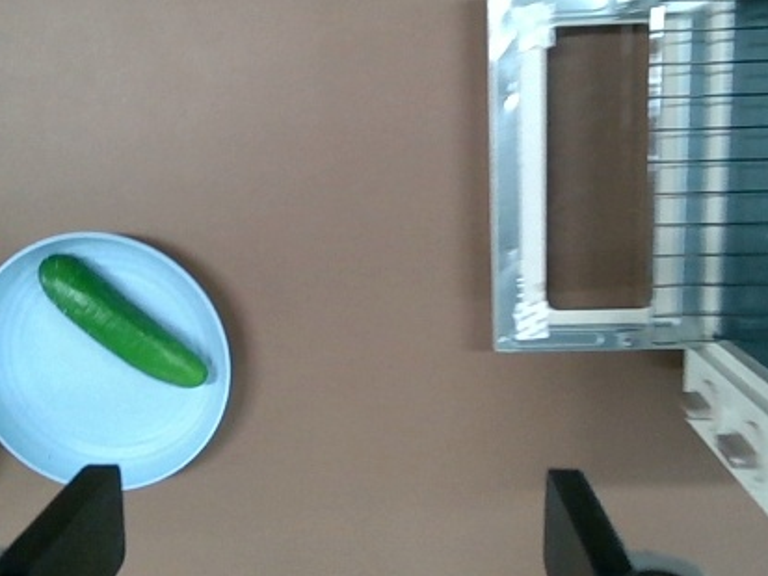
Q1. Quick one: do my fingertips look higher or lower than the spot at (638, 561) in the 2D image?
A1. In the 2D image, the fingertips appear higher than the spot at (638, 561).

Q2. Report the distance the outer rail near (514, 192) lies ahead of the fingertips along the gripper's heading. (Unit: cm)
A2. Approximately 42.5 centimetres.

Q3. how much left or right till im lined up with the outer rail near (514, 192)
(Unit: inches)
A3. 4.1 inches right, roughly.

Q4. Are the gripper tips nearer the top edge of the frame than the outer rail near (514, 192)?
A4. No.

